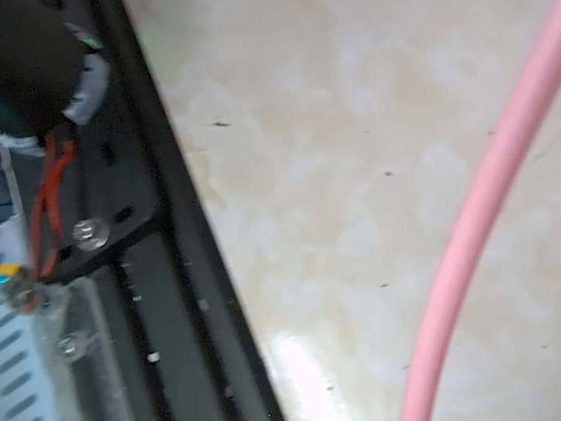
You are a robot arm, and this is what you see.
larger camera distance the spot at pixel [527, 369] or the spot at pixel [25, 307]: spot at pixel [25, 307]
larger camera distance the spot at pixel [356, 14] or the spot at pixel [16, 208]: spot at pixel [16, 208]
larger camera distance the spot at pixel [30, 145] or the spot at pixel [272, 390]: spot at pixel [30, 145]
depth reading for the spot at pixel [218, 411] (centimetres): 23.3
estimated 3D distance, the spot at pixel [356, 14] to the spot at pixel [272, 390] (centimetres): 17.6
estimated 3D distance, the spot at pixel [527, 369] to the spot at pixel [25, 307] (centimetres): 22.9
